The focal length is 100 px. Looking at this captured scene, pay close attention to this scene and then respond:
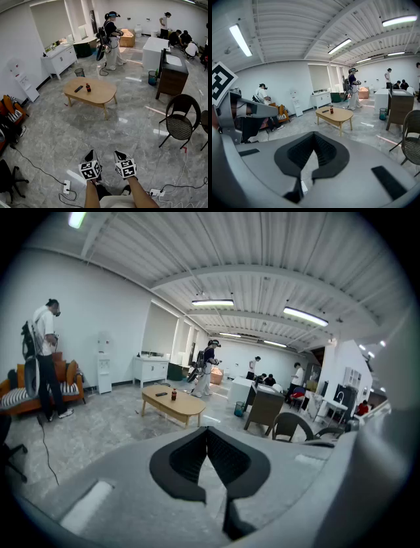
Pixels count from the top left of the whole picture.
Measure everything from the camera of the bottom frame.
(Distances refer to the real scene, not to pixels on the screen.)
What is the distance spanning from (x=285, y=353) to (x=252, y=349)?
1910 millimetres

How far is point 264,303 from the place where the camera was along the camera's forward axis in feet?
6.876

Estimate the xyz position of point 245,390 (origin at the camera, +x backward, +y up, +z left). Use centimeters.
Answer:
(-256.4, -30.5, -105.1)

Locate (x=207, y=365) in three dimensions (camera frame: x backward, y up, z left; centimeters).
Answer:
(-259.1, 35.9, -0.9)

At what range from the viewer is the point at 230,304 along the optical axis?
213.0cm

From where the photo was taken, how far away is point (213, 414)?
1970 mm

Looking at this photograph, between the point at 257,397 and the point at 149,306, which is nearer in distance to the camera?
the point at 257,397

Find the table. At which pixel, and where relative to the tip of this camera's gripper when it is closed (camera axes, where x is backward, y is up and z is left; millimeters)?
(172, 403), offset (-1057, -255, 430)

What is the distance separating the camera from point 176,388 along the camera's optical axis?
2989 mm

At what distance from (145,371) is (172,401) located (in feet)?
5.671

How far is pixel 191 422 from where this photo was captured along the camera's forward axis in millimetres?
1577

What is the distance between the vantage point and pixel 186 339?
4.666m

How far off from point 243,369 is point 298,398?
3.258 m

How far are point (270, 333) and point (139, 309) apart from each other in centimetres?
526.3

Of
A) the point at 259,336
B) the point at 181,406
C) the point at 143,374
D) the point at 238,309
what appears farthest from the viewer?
the point at 259,336

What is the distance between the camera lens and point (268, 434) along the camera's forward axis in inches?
57.76

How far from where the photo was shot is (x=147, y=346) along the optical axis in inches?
112.56

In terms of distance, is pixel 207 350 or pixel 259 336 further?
pixel 259 336
